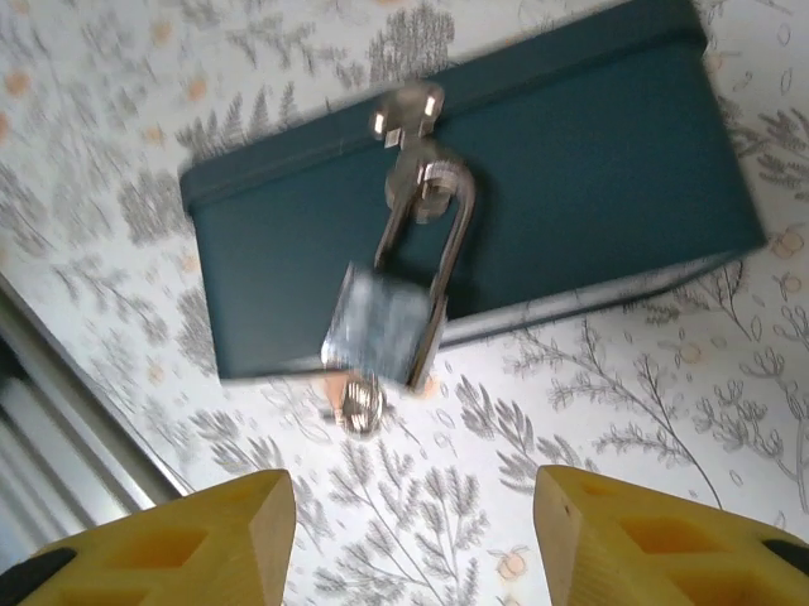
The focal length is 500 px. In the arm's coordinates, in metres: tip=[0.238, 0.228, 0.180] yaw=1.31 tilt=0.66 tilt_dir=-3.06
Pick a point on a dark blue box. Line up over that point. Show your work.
Dark blue box: pixel (596, 164)
Spot straight below the gripper: (494, 426)
Error right in the picture ≈ 0.042 m
Error up in the picture ≈ 0.078 m
Picture right, in the arm's axes = (cos(yaw), sin(yaw)) = (cos(1.31), sin(1.31)) = (0.258, 0.966)
Picture up, in the arm's axes = (-sin(yaw), cos(yaw)) = (-0.966, 0.258)
Move = error right × picture right + error up × picture up = 0.042 × (0.258, 0.966) + 0.078 × (-0.966, 0.258) = (-0.065, 0.061) m
Goal = tip + move = (0.238, 0.228) + (-0.065, 0.061) = (0.173, 0.289) m
Length of the move = √((-0.065)² + 0.061²) = 0.089 m
Lined up before moving (within 0.02 m)? 0.089 ≥ 0.02, so no
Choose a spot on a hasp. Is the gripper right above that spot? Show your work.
Hasp: pixel (407, 112)
Spot straight below the gripper: (494, 426)
Error right in the picture ≈ -0.009 m
Error up in the picture ≈ 0.099 m
Picture right, in the arm's axes = (cos(yaw), sin(yaw)) = (cos(1.31), sin(1.31)) = (0.258, 0.966)
Picture up, in the arm's axes = (-sin(yaw), cos(yaw)) = (-0.966, 0.258)
Move = error right × picture right + error up × picture up = -0.009 × (0.258, 0.966) + 0.099 × (-0.966, 0.258) = (-0.098, 0.017) m
Goal = tip + move = (0.238, 0.228) + (-0.098, 0.017) = (0.140, 0.245) m
Length of the move = √((-0.098)² + 0.017²) = 0.099 m
Lined up (within 0.02 m)? 0.099 ≥ 0.02, so no
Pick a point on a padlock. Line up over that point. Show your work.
Padlock: pixel (379, 326)
Spot straight below the gripper: (494, 426)
Error right in the picture ≈ -0.016 m
Error up in the picture ≈ 0.035 m
Picture right, in the arm's axes = (cos(yaw), sin(yaw)) = (cos(1.31), sin(1.31)) = (0.258, 0.966)
Picture up, in the arm's axes = (-sin(yaw), cos(yaw)) = (-0.966, 0.258)
Move = error right × picture right + error up × picture up = -0.016 × (0.258, 0.966) + 0.035 × (-0.966, 0.258) = (-0.038, -0.006) m
Goal = tip + move = (0.238, 0.228) + (-0.038, -0.006) = (0.200, 0.222) m
Length of the move = √((-0.038)² + (-0.006)²) = 0.038 m
Lined up before moving (within 0.02 m)? 0.038 ≥ 0.02, so no
